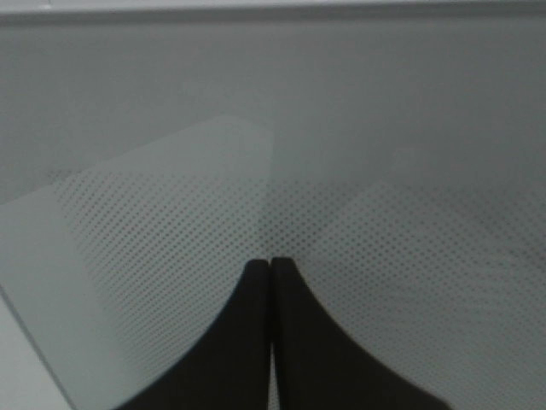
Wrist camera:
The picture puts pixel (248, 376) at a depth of 6.7 cm.
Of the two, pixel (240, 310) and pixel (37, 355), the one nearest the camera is pixel (240, 310).
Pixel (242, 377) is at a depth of 6.6 cm.
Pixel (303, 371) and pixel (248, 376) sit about 0.9 cm from each other.
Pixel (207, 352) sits 7.5 cm from the camera.
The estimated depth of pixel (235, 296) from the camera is 9.5 cm.
